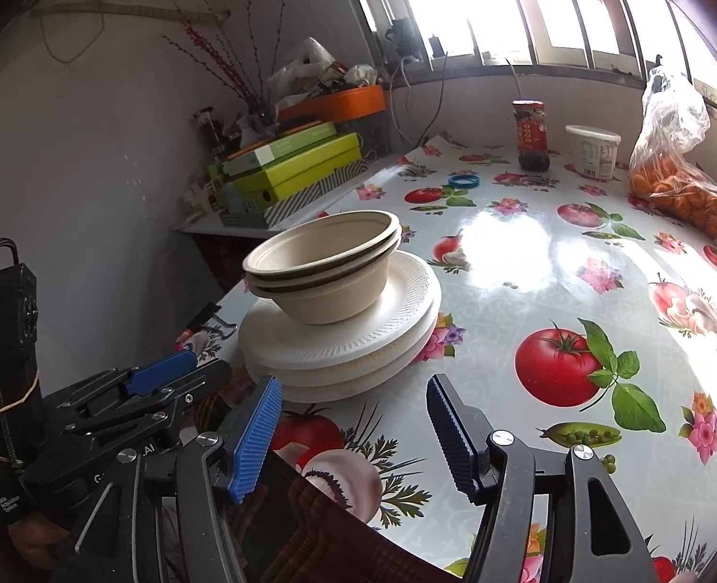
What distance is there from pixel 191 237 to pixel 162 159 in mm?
340

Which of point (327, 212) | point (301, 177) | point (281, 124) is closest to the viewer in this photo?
point (327, 212)

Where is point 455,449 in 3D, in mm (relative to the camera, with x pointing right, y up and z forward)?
(32, -50, 81)

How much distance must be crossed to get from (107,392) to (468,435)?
20.7 centimetres

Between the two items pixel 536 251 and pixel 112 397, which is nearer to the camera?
pixel 112 397

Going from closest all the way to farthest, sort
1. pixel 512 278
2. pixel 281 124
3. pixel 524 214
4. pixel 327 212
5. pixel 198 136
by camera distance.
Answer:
1. pixel 512 278
2. pixel 524 214
3. pixel 327 212
4. pixel 281 124
5. pixel 198 136

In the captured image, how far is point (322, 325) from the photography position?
0.230 metres

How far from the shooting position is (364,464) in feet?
0.498

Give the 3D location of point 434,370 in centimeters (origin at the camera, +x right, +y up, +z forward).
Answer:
(5.3, -5.5, 19.4)

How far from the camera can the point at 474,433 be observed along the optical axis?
0.254 ft

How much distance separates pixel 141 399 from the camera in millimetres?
110

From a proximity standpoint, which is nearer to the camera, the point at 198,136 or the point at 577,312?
the point at 577,312

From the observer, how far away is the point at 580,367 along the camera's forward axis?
15.4 centimetres

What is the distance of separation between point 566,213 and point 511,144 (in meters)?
0.407

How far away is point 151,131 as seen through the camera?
76.1 centimetres

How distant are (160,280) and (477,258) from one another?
3.582 feet

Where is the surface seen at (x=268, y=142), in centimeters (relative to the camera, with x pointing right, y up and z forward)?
(-20.6, 34.8, 59.2)

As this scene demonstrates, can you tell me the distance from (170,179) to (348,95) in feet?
2.420

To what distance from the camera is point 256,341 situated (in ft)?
0.736

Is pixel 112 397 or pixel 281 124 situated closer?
pixel 112 397

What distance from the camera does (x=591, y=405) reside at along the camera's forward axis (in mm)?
131

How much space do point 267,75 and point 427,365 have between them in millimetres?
992

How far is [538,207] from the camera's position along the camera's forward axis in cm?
33.5
